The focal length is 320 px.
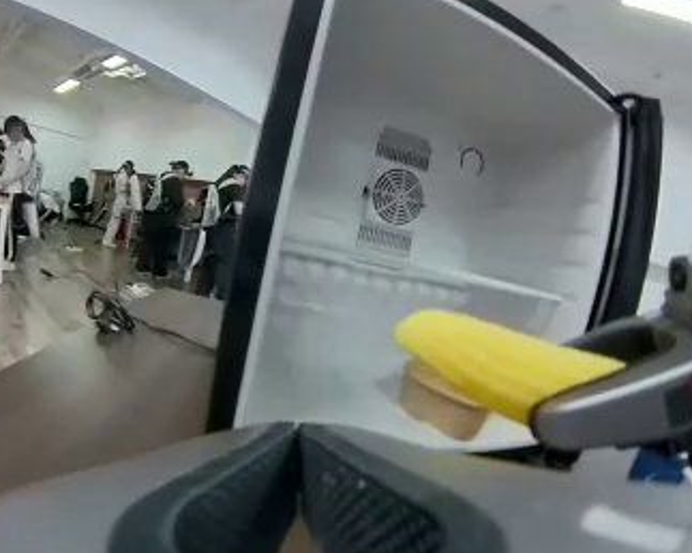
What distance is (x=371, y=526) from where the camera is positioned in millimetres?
74

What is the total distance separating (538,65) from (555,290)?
0.27 m

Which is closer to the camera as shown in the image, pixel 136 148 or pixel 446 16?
pixel 446 16

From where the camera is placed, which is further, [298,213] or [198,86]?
[198,86]

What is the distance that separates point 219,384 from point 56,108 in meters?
5.27

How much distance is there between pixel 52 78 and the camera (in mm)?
2836

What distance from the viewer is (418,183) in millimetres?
480

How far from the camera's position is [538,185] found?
17.39 inches

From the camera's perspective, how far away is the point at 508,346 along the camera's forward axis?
0.560ft

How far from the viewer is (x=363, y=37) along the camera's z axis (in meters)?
0.30

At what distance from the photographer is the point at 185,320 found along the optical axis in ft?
1.98

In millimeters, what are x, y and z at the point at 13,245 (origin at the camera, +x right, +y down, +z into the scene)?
(-3009, -257, 2031)

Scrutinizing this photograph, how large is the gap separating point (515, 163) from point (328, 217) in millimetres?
315

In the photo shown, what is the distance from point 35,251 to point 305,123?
4167 mm

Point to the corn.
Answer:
[500,359]

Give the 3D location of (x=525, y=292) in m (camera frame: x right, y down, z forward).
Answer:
(0.208, 0.020, 0.359)

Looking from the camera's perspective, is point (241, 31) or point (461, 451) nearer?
point (461, 451)

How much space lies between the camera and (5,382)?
9.29 inches
